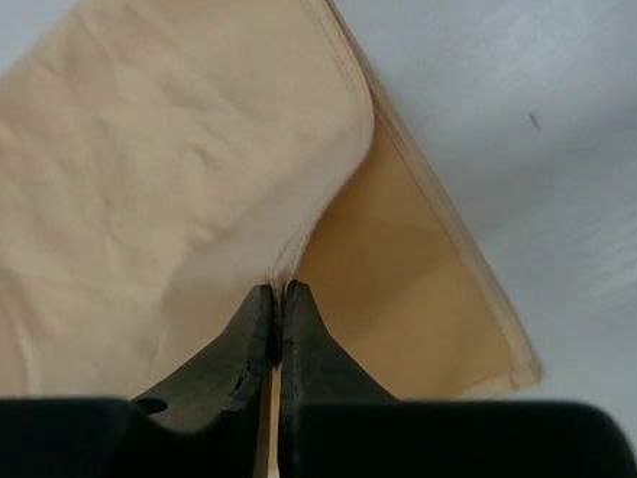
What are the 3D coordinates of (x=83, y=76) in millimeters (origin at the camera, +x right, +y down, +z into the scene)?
(-114, -79, 272)

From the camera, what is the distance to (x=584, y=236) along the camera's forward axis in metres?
0.22

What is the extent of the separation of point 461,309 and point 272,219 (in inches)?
3.49

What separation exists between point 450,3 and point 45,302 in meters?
0.25

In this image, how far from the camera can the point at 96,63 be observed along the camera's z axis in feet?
0.88

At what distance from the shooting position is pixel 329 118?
0.24 meters

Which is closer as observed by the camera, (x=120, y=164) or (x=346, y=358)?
(x=346, y=358)

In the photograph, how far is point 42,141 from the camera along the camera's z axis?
0.941ft

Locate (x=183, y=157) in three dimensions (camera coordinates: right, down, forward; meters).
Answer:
(-0.062, -0.037, 0.259)

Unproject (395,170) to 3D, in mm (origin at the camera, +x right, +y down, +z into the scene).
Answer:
(32, -28, 235)

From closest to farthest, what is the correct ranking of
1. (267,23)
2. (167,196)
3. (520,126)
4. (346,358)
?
(346,358) < (520,126) < (267,23) < (167,196)

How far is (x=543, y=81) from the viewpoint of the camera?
213mm

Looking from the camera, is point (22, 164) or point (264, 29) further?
point (22, 164)

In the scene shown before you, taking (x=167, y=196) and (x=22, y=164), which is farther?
(x=22, y=164)

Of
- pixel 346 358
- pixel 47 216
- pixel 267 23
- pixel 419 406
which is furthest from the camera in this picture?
pixel 47 216

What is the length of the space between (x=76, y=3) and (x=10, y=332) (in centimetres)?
18.0

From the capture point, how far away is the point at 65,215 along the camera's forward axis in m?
0.28

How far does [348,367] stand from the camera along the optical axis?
9.2 cm

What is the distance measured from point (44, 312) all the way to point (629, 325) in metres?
0.28

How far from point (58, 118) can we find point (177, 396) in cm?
24.5

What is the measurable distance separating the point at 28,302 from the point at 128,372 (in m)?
0.07

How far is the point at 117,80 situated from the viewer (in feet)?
0.87

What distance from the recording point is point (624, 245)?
0.709ft
